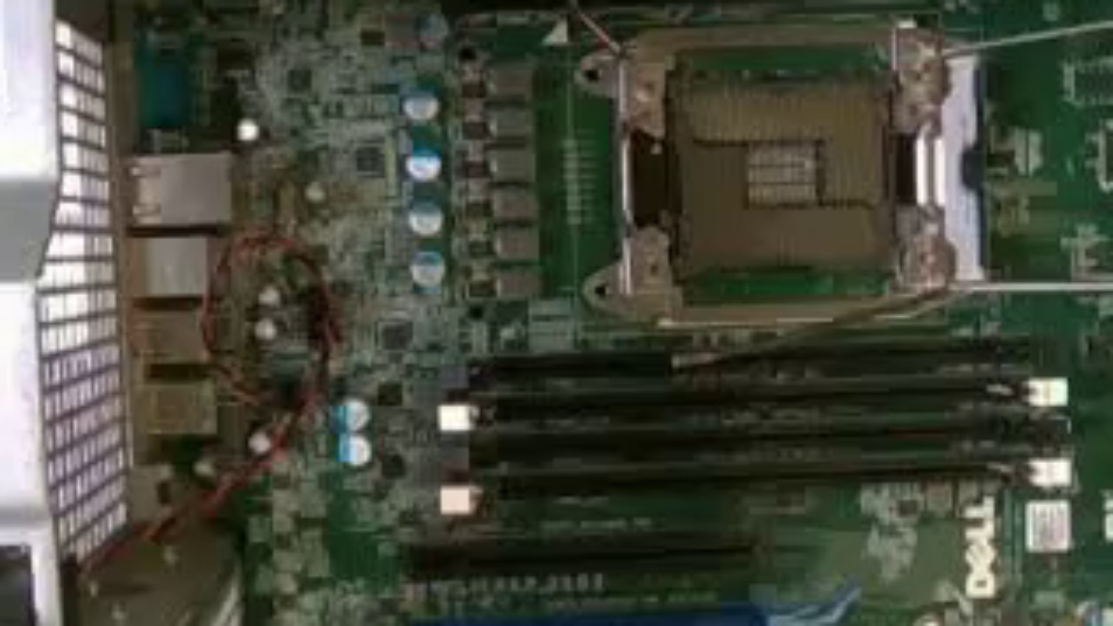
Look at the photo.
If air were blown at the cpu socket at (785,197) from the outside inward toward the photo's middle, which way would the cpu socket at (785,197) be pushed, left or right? left
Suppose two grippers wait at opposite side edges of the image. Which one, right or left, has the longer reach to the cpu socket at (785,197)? left
